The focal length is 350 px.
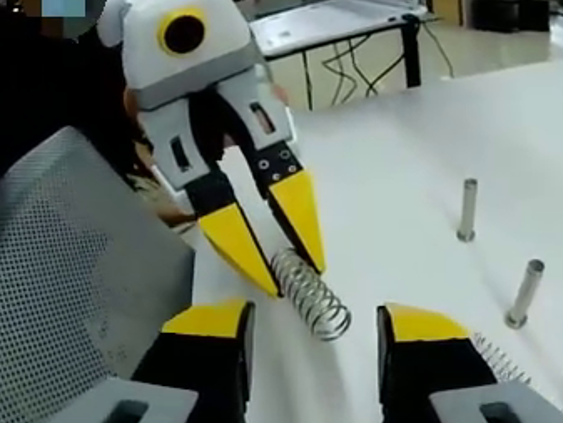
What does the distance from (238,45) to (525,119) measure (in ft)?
1.45

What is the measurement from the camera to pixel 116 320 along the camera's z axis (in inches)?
9.57

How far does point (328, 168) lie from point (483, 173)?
0.19m

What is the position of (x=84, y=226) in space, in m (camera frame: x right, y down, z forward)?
(-0.158, 0.018, 0.253)

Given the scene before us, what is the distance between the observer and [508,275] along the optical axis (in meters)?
0.24

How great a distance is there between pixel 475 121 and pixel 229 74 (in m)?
0.40

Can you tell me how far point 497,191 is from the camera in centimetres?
31.8

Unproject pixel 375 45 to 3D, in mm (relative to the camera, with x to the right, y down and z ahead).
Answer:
(1050, -1845, 3570)

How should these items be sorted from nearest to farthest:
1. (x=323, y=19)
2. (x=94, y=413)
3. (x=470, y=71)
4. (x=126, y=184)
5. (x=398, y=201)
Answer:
(x=94, y=413) → (x=126, y=184) → (x=398, y=201) → (x=323, y=19) → (x=470, y=71)

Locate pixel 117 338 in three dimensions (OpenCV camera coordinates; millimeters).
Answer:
(-123, 99, 236)

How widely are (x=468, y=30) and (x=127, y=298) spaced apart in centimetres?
502.2

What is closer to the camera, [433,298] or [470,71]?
[433,298]

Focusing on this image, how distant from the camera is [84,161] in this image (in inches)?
10.77

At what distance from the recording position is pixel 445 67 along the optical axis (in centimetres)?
275.7

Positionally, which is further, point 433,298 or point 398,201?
point 398,201

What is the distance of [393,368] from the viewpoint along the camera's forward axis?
0.256 feet

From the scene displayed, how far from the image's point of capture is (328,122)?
0.54 metres

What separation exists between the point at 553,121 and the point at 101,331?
589 millimetres

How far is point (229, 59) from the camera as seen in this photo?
7.52 inches

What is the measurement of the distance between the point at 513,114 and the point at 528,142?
0.09m

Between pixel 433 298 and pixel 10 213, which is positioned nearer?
pixel 10 213

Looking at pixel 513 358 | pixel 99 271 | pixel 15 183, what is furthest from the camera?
pixel 99 271

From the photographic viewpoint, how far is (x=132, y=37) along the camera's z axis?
156 mm
